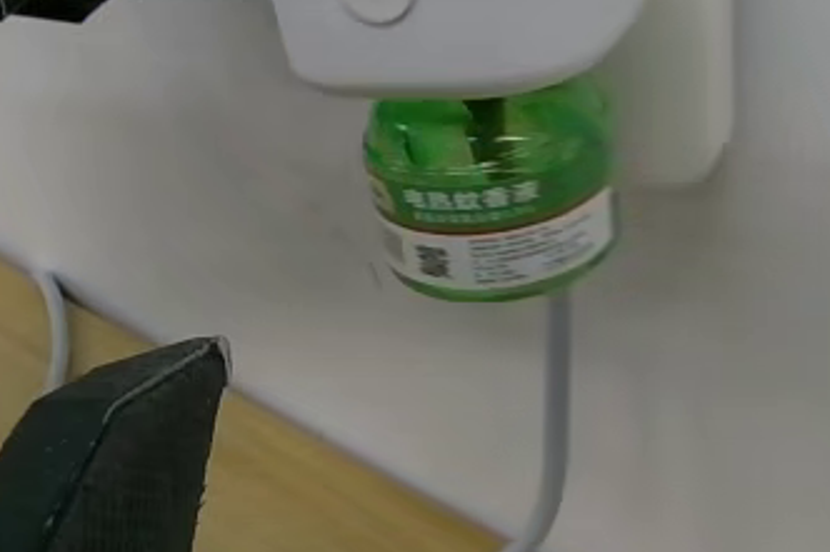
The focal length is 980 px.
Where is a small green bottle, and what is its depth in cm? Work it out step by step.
Location: (491, 188)
Edges: (379, 208), (612, 181)
Apparent size = √((612 - 379)² + (208 - 181)²) = 235 px
Real size ≈ 4.3 cm
Depth = focal length · real size / apparent size = 980 · 4.3 / 235 = 17.9 cm
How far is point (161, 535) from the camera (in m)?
0.084
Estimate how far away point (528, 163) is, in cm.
16.5
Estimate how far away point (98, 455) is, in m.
0.072
